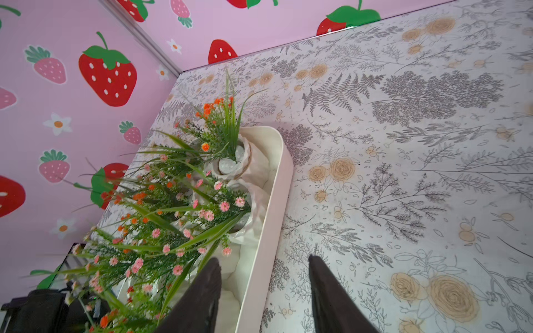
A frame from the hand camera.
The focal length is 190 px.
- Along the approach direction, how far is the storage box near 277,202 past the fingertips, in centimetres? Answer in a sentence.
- The gripper's remaining advance to be level with the storage box near 277,202 is 16.7 centimetres.
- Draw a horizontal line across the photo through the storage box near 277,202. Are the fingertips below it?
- Yes.
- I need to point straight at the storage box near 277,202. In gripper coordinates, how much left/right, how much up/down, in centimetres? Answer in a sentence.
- The in-plane displacement from the gripper axis to the storage box near 277,202 amounts to 1.9 centimetres right and 8.8 centimetres down.
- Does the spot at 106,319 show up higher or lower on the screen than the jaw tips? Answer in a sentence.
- The spot at 106,319 is lower in the 2D image.
